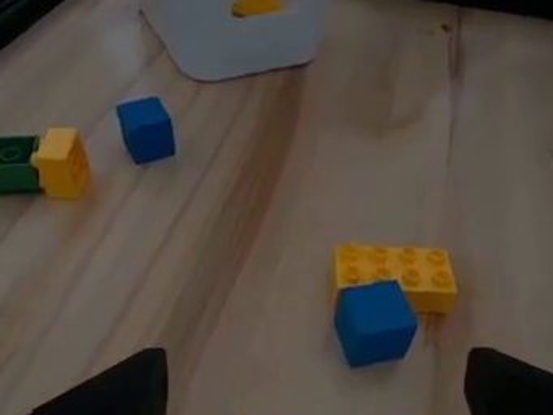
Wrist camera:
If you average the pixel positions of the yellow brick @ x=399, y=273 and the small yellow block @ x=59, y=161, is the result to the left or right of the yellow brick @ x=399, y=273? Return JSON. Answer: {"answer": "left"}
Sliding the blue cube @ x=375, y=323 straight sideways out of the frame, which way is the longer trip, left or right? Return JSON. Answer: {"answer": "left"}
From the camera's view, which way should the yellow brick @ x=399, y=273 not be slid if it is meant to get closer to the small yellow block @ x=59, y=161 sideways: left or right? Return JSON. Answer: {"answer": "right"}
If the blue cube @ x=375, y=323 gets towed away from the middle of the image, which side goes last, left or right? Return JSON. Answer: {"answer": "left"}
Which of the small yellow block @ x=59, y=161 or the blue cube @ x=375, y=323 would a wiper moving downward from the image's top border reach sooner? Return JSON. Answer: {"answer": "the small yellow block"}
